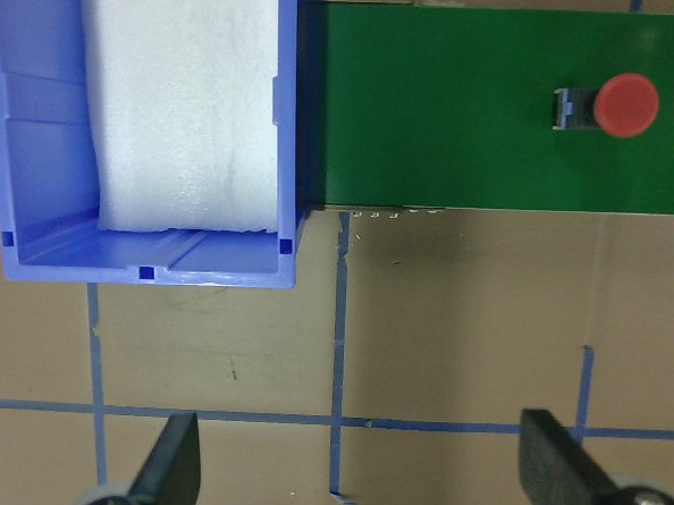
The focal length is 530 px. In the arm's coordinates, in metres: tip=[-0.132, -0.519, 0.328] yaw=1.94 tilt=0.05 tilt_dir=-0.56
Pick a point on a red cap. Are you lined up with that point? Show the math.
Red cap: pixel (626, 102)
Where the gripper would land: (343, 246)
Error right in the picture: about 0.181 m
Error up in the picture: about 0.113 m
Picture right, in the arm's axes = (cos(yaw), sin(yaw)) = (cos(1.94), sin(1.94)) = (-0.361, 0.933)
Picture up, in the arm's axes = (-sin(yaw), cos(yaw)) = (-0.933, -0.361)
Move = error right * picture right + error up * picture up = 0.181 * (-0.361, 0.933) + 0.113 * (-0.933, -0.361) = (-0.171, 0.128) m
Goal = tip + move = (-0.132, -0.519) + (-0.171, 0.128) = (-0.303, -0.391) m
Distance to move = sqrt((-0.171)^2 + 0.128^2) = 0.214 m
Lined up (within 0.02 m)? 0.214 >= 0.02, so no
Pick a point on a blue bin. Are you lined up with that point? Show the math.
Blue bin: pixel (44, 162)
Where the gripper would land: (343, 246)
Error right in the picture: about -0.220 m
Error up in the picture: about 0.082 m
Picture right, in the arm's axes = (cos(yaw), sin(yaw)) = (cos(1.94), sin(1.94)) = (-0.361, 0.933)
Picture up, in the arm's axes = (-sin(yaw), cos(yaw)) = (-0.933, -0.361)
Move = error right * picture right + error up * picture up = -0.220 * (-0.361, 0.933) + 0.082 * (-0.933, -0.361) = (0.003, -0.235) m
Goal = tip + move = (-0.132, -0.519) + (0.003, -0.235) = (-0.129, -0.754) m
Distance to move = sqrt(0.003^2 + (-0.235)^2) = 0.235 m
Lined up (within 0.02 m)? 0.235 >= 0.02, so no
